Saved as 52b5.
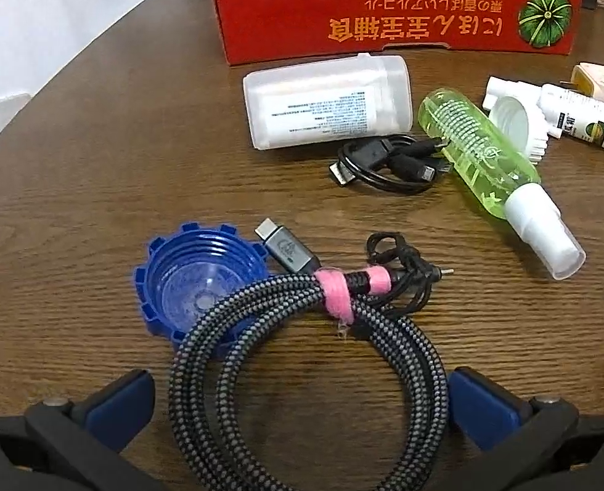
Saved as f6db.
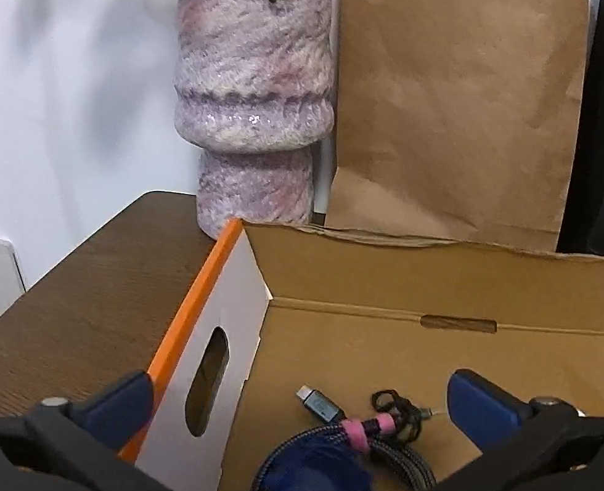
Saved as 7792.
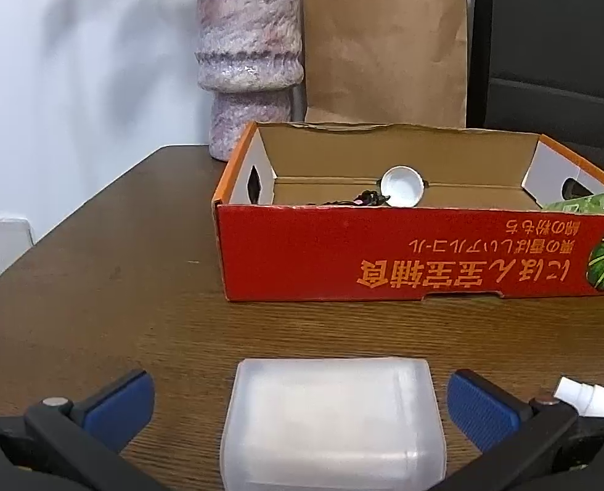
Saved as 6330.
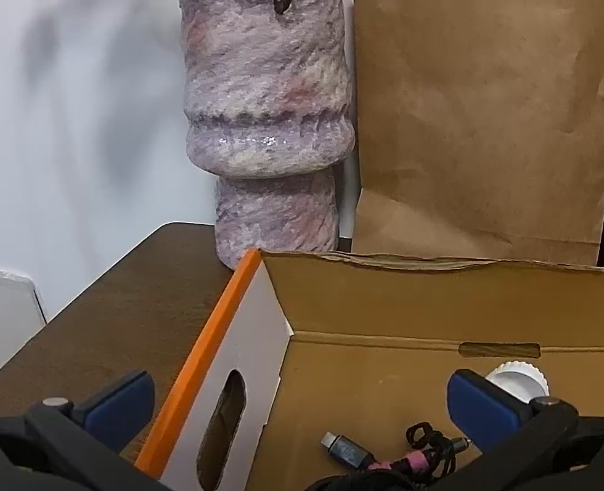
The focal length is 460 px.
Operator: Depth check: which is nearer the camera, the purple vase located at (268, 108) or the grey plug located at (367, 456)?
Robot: I'd say the grey plug.
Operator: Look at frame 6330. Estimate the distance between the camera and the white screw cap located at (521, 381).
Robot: Its depth is about 214 millimeters.
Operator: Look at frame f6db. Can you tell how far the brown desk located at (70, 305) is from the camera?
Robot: About 329 millimeters.
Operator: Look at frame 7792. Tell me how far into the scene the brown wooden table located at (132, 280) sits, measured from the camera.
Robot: 329 millimeters from the camera.
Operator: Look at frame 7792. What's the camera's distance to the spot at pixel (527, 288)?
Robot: Approximately 300 millimeters.
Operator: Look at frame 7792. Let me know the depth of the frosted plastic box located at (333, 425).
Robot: 161 millimeters.
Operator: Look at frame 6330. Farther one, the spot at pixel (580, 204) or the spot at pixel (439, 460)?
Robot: The farther one is the spot at pixel (580, 204).
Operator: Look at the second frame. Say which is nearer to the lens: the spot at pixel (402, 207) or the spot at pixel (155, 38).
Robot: It looks like the spot at pixel (402, 207) is nearer.
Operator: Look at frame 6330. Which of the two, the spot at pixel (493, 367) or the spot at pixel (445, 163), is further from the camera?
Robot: The spot at pixel (445, 163) is more distant.
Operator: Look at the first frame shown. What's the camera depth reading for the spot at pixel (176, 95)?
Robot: Close to 338 millimeters.
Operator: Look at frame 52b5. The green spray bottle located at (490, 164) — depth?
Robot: Maybe 202 millimeters.
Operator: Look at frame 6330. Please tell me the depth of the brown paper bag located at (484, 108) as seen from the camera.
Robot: The camera is 308 millimeters from the brown paper bag located at (484, 108).
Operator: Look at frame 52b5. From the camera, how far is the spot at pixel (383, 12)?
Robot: The depth is 338 millimeters.
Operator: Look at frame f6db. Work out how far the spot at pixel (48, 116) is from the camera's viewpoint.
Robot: It's 539 millimeters away.
